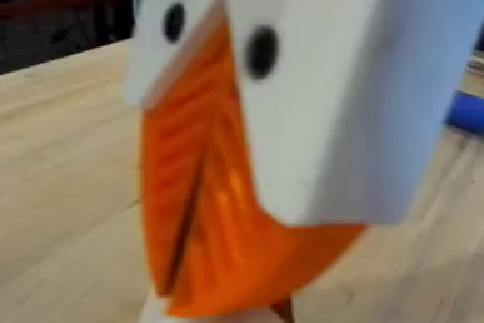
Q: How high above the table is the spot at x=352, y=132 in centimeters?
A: approx. 24.7 centimetres
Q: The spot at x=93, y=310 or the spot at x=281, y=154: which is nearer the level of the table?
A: the spot at x=93, y=310
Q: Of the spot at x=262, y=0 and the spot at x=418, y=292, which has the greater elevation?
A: the spot at x=262, y=0
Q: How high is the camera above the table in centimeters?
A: approx. 28.2 centimetres
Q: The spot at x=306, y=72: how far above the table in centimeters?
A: approx. 25.4 centimetres
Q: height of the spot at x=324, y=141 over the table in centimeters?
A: approx. 24.6 centimetres
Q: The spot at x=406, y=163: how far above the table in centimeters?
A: approx. 23.9 centimetres
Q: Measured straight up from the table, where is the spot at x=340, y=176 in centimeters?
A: approx. 24.0 centimetres
